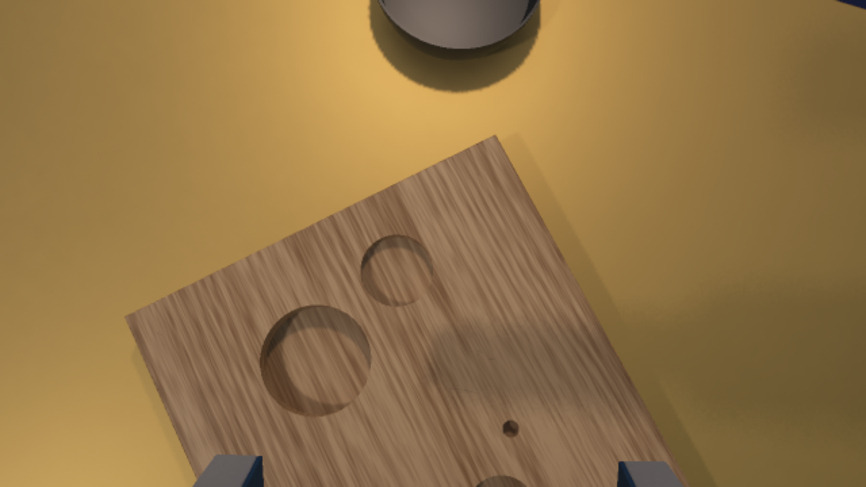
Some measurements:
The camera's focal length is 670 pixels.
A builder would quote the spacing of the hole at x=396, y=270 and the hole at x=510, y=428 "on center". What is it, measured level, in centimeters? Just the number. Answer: 6.6
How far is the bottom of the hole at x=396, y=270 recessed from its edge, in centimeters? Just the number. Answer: 0.6
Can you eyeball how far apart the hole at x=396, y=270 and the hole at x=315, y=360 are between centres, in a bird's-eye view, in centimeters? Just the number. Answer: 4.1
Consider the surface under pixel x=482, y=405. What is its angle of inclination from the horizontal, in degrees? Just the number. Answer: 0
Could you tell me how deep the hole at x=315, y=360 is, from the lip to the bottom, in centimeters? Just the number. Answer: 1.0
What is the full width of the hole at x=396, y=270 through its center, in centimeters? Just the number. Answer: 2.5
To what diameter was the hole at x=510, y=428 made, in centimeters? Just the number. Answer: 0.6
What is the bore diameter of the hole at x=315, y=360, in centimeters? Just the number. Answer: 3.7
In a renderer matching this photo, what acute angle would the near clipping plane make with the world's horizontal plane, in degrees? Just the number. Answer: 10
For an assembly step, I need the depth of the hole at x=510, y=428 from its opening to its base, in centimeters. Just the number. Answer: 0.6
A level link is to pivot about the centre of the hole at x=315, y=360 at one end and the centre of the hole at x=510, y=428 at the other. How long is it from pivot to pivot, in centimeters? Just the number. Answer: 6.9
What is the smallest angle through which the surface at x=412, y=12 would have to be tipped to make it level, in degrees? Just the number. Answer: 0
